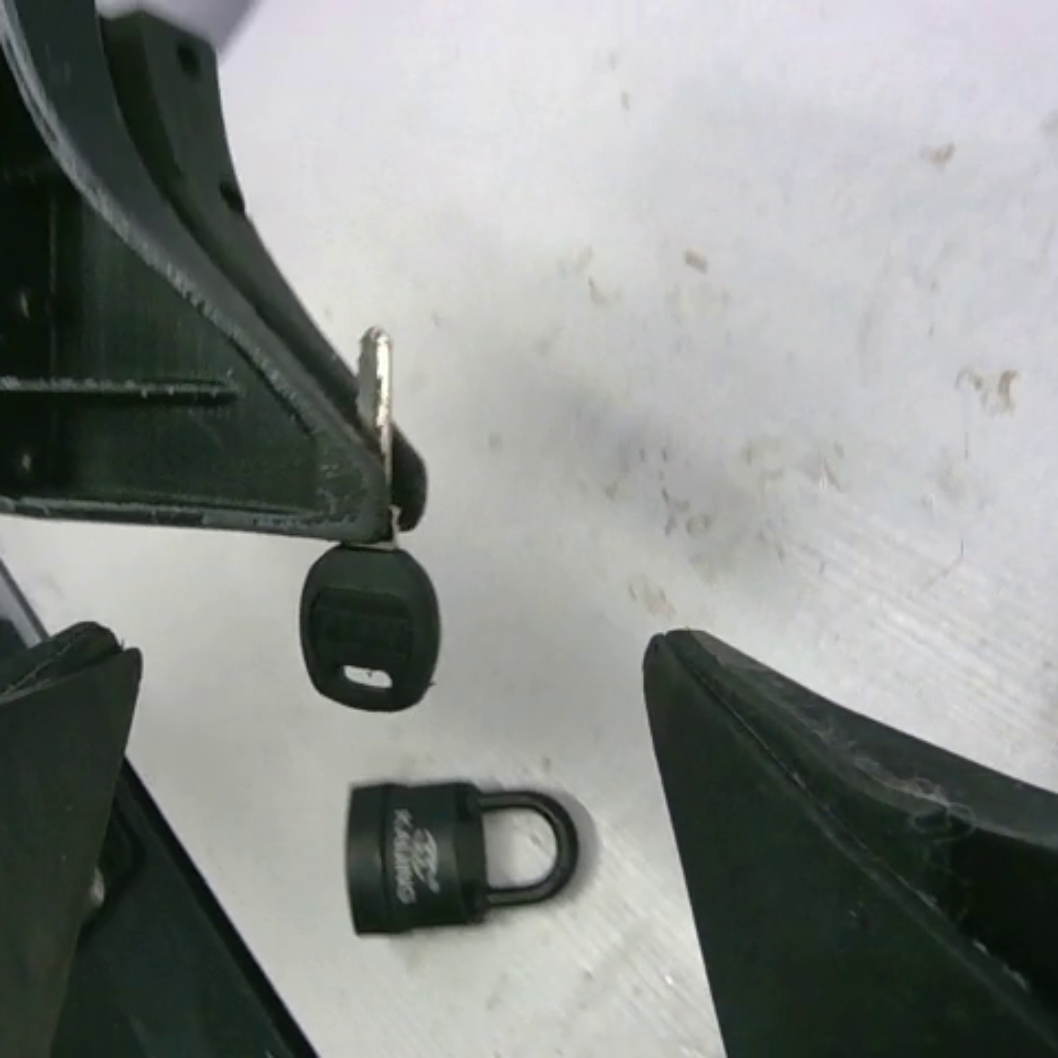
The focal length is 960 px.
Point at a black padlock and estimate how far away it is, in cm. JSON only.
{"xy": [448, 854], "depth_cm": 35.0}
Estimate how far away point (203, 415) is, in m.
0.167
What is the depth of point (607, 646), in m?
0.364
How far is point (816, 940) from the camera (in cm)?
9.0
